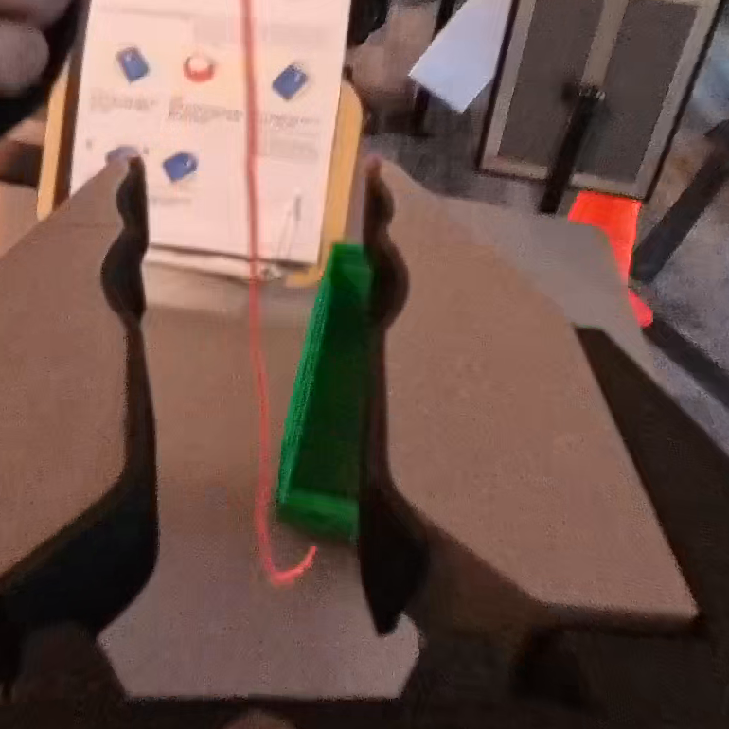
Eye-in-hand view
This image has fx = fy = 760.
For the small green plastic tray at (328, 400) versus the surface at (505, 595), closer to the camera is the surface at (505, 595).
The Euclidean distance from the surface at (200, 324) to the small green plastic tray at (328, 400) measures 6.7 inches.
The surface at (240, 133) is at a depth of 31.3 inches.
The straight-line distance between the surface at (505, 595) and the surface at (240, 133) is 31.0 inches.
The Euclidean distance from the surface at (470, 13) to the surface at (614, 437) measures 110.6 inches.
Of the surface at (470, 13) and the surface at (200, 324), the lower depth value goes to the surface at (200, 324).
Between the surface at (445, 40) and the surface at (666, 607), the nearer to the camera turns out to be the surface at (666, 607).
